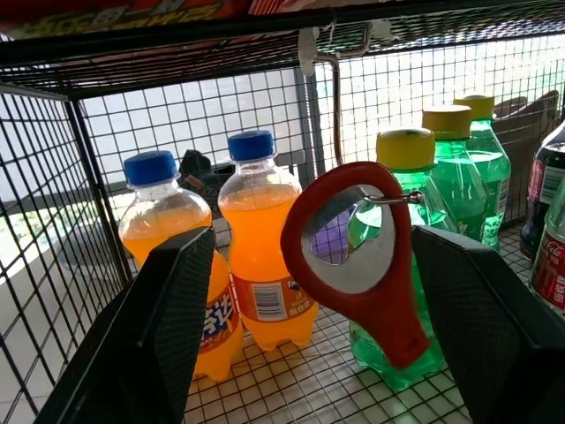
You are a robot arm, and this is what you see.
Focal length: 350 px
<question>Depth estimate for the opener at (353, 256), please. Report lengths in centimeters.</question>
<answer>13.1</answer>
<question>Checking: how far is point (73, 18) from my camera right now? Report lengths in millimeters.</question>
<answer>66</answer>
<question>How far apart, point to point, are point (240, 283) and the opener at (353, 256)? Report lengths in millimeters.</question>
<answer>139</answer>
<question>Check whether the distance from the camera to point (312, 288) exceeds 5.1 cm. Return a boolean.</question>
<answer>true</answer>
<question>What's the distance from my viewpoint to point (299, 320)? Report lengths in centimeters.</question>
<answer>26.2</answer>
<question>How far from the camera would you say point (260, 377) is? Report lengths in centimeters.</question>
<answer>25.2</answer>
